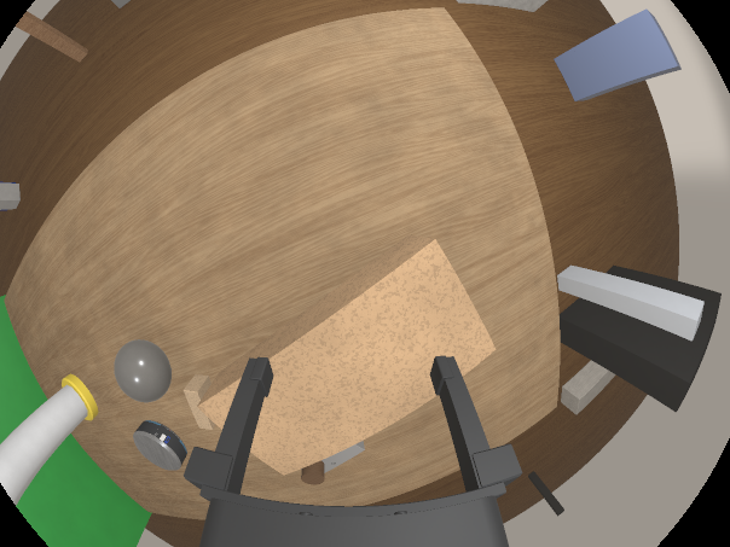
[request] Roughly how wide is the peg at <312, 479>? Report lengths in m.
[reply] 0.028
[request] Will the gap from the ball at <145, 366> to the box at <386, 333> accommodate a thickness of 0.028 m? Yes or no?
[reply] yes
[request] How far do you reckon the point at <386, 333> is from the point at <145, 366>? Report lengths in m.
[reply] 0.235
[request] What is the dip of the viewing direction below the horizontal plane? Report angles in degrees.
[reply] 76
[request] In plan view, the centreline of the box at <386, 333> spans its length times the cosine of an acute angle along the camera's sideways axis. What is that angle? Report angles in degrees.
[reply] 36
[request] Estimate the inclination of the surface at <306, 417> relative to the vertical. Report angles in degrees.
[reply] 90
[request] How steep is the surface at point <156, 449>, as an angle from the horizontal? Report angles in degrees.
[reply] 1
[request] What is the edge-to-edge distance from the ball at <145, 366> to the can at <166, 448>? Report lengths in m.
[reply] 0.089
